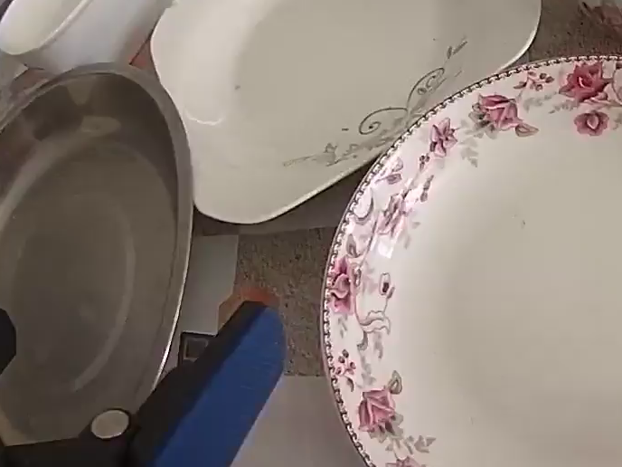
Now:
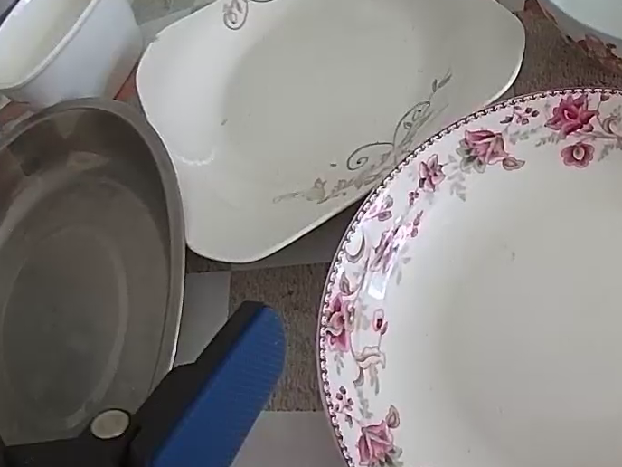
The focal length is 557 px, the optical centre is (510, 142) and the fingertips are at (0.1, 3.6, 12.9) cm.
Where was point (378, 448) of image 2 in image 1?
[379, 414]
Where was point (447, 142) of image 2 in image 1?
[459, 106]
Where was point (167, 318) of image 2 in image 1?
[171, 282]
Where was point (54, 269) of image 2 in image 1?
[63, 237]
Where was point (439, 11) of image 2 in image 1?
out of view
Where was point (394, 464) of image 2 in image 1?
[394, 431]
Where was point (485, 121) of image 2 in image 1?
[499, 86]
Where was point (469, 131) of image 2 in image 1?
[482, 96]
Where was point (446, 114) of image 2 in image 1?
[459, 79]
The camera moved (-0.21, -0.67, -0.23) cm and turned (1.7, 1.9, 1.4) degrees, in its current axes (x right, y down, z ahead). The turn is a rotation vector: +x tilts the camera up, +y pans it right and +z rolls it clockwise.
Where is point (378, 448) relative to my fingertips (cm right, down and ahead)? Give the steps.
Match in image 1: (379, 414)
Lens distortion: too large to triangulate
Depth ~ 15.5 cm
Right of the camera ~ -4.2 cm
Down from the camera ~ 9.7 cm
From the fingertips = (right, down, depth) - fingertips = (-4.2, 9.7, 15.5) - (0.1, 3.6, 12.9) = (-4.3, 6.1, 2.6) cm
Between the fingers? no
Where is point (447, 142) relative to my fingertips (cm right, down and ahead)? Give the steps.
Match in image 1: (459, 106)
Lens distortion: small
Corrected for the turn = (459, 106) rotated by (-1.7, -1.9, -1.4) degrees = (440, 124)
Disparity in y = 124 - 142 = -18 px
Pixels from centre = 124 - 142 = -18 px
Depth = (focal length * move down - pixels from centre * move ahead) / disparity = (557 * (-0.67) - (-18) * (-0.23)) / (-18) = (-373.19 - 4.14) / (-18) = -377.33 / (-18) = 21.0 cm
Right of the camera = (x - centre x) * depth / focal length = (447 - 510) * 21.0 / 557 = -2.4 cm
Down from the camera = (y - centre y) * depth / focal length = (142 - 142) * 21.0 / 557 = 0.0 cm
From the fingertips = (right, down, depth) - fingertips = (-2.4, 0.0, 21.0) - (0.1, 3.6, 12.9) = (-2.5, -3.6, 8.1) cm
Between the fingers? no
